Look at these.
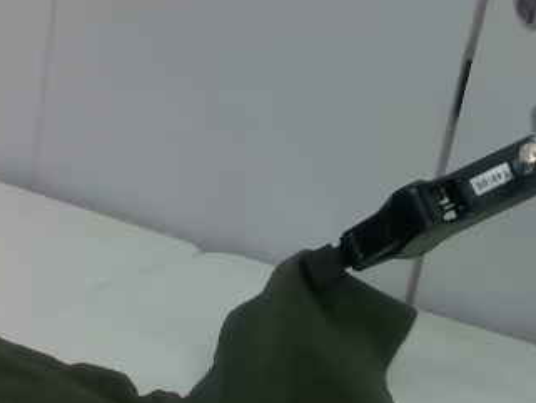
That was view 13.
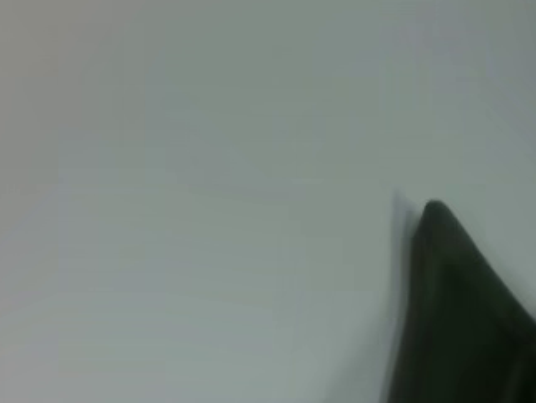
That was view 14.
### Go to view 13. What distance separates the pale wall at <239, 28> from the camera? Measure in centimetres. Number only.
87.7

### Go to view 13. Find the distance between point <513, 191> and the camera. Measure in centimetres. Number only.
52.2

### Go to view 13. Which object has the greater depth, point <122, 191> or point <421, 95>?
point <122, 191>

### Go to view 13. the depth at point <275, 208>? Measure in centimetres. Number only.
88.8

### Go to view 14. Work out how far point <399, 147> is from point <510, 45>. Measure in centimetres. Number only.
16.4

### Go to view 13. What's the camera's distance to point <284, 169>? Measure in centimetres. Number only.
87.9

